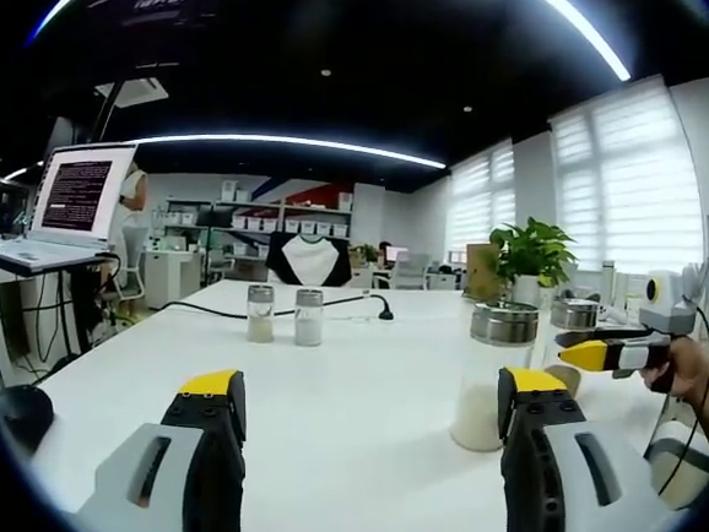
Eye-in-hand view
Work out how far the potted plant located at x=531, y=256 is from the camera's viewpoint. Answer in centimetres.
80.2 centimetres
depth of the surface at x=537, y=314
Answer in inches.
6.0 inches
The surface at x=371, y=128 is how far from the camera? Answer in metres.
3.355 metres
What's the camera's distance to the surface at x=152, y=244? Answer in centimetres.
273.2 centimetres
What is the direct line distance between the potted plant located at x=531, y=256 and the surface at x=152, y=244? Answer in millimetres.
3946 millimetres
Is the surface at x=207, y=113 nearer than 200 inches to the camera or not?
yes
